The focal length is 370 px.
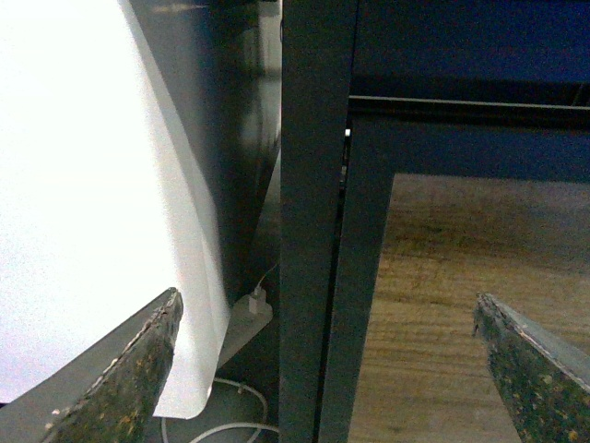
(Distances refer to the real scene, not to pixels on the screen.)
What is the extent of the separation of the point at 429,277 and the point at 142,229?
0.685 feet

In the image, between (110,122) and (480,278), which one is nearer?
(110,122)

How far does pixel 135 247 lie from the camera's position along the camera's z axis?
9.51 inches

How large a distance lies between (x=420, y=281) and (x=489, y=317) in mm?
198

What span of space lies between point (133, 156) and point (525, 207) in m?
0.249

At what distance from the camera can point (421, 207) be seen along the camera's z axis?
0.245 m

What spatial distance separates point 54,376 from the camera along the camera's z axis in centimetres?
6.6

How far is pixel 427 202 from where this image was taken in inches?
9.55

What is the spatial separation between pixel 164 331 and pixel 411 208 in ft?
0.641

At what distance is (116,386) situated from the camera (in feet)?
0.229

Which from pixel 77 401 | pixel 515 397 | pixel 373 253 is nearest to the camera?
pixel 77 401

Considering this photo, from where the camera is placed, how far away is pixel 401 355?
33.3cm

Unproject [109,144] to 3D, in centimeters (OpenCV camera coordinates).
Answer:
(-10.3, -4.5, 20.3)

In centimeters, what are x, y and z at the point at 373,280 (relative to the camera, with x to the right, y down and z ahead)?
(6.1, 4.2, 28.3)

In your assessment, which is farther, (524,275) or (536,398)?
(524,275)

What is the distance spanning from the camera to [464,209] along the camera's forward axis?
0.805 ft

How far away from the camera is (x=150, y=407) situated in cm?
8.4
